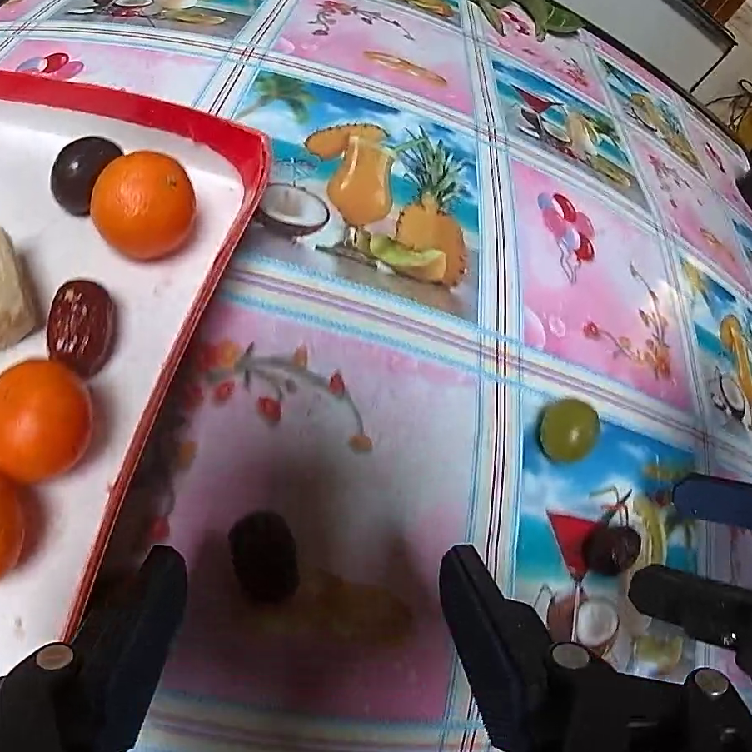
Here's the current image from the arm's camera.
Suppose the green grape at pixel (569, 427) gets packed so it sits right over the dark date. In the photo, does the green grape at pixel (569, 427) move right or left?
left
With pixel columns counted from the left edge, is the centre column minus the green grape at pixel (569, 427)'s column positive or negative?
negative
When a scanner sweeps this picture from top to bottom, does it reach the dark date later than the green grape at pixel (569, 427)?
yes
